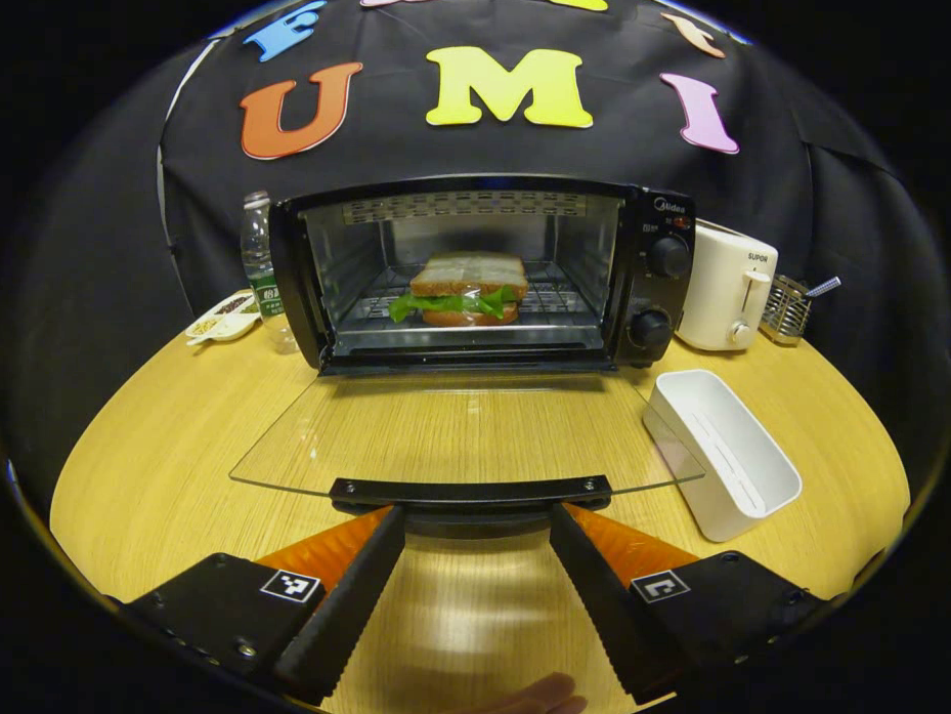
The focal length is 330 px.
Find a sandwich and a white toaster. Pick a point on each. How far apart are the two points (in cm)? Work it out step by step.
Sandwich: at (471, 283), depth: about 26.5 cm
White toaster: at (735, 262), depth: about 24.8 cm
Difference across the image: about 27.8 cm
Depth difference = 26.5 - 24.8 = 1.7 cm
Distance = sqrt(difference across the image^2 + depth difference^2) = sqrt(27.8^2 + 1.7^2) = 27.9 cm
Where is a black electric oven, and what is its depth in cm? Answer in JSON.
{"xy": [594, 234], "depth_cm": 26.9}
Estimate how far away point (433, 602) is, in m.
0.140
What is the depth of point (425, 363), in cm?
28.5
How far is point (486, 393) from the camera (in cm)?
29.2
